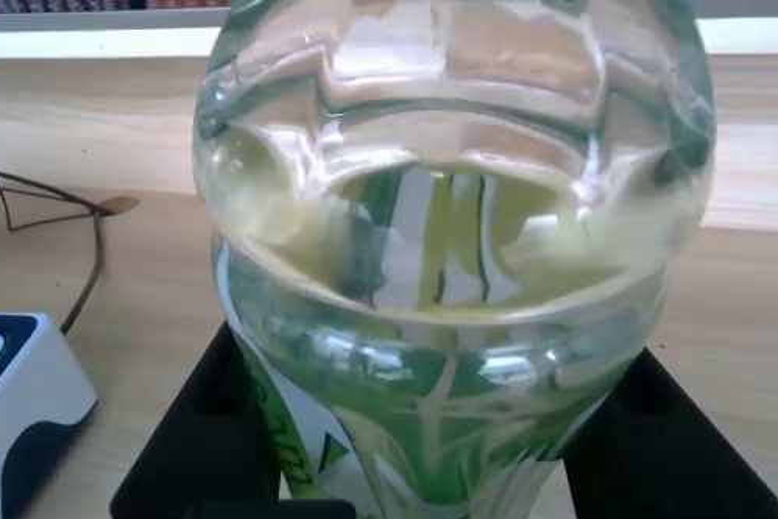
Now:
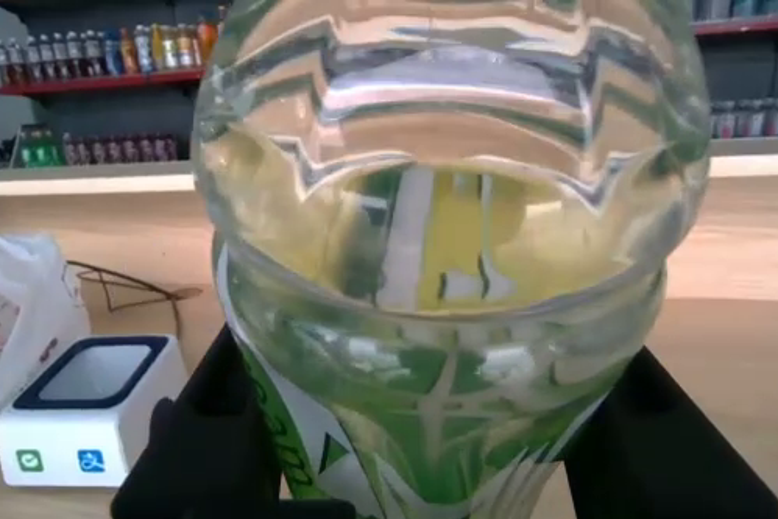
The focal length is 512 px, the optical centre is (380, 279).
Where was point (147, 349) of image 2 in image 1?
[0, 340]
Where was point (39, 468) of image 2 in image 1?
out of view
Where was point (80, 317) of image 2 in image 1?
out of view
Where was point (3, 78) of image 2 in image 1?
out of view
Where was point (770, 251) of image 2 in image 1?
out of view
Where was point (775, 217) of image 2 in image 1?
out of view
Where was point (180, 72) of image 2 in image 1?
out of view
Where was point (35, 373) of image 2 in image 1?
out of view
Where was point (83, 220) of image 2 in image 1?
out of view
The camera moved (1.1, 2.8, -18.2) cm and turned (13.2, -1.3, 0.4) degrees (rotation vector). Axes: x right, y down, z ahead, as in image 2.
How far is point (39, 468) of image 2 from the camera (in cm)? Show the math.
Same point in image 1: out of view, so can't triangulate
Depth by eye ≈ 34.8 cm
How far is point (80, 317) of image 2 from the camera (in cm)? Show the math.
Same point in image 1: out of view, so can't triangulate
Depth by eye ≈ 52.7 cm
